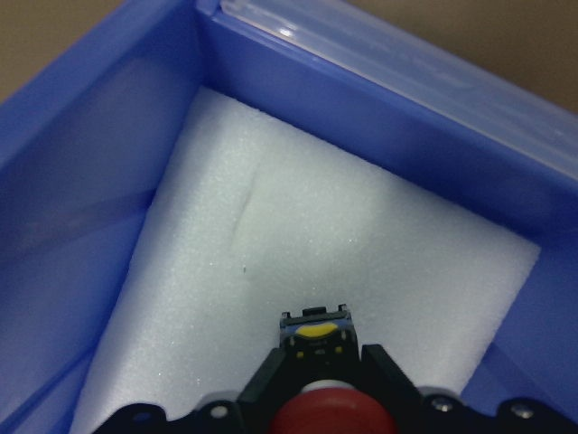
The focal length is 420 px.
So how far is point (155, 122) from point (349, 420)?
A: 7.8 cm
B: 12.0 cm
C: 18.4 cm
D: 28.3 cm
B
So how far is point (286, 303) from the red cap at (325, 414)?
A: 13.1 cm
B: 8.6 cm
B
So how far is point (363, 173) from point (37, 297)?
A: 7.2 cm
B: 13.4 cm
B
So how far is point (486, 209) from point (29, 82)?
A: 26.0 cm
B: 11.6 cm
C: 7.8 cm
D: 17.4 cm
D
